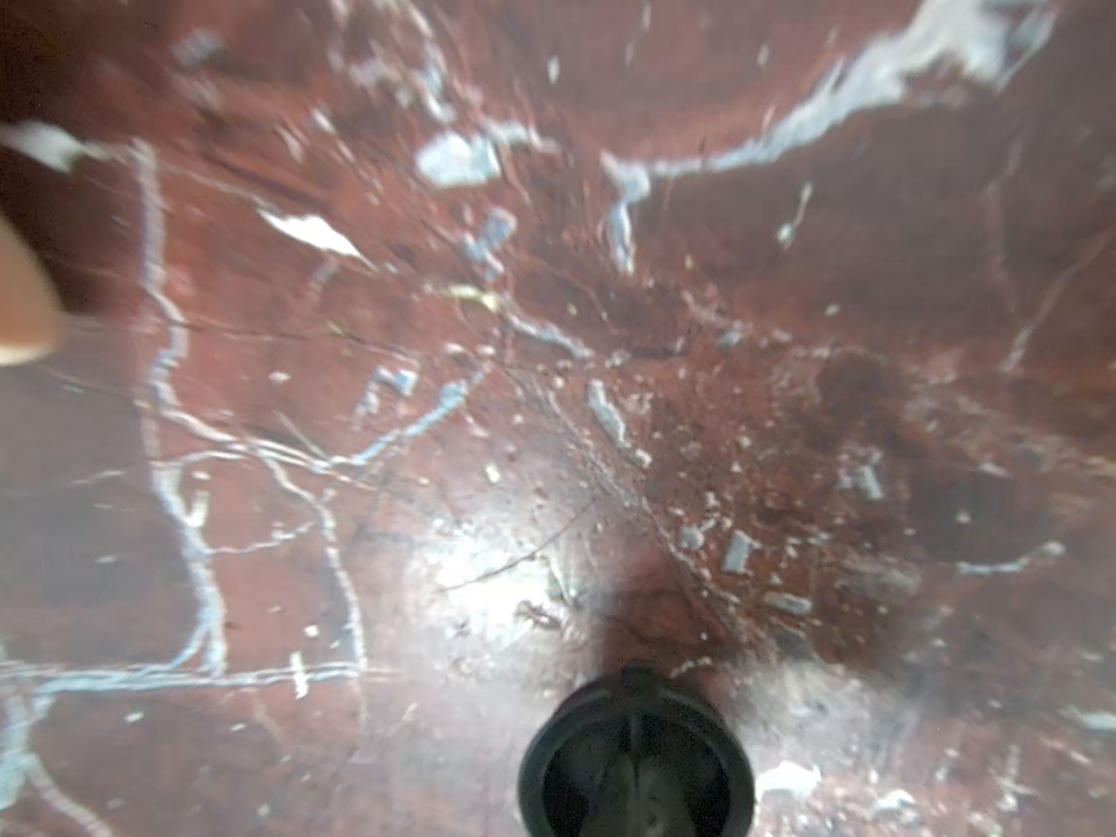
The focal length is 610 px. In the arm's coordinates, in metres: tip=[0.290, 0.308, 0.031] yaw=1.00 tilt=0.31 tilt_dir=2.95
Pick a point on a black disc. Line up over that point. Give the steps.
Black disc: pixel (535, 779)
Going straight down, the gripper lands at: (648, 713)
Offset right in the image ≈ -0.015 m
Offset up in the image ≈ 0.001 m
Image right, in the arm's axes = (cos(yaw), sin(yaw)) = (cos(1.00), sin(1.00)) = (0.540, 0.841)
Image up, in the arm's axes = (-sin(yaw), cos(yaw)) = (-0.841, 0.540)
Move = offset right × image right + offset up × image up = -0.015 × (0.540, 0.841) + 0.001 × (-0.841, 0.540) = (-0.009, -0.012) m
New position = tip + move = (0.290, 0.308) + (-0.009, -0.012) = (0.281, 0.296) m
Distance to move = √((-0.009)² + (-0.012)²) = 0.015 m
Lined up already (within 0.02 m)? 0.015 < 0.02, so yes
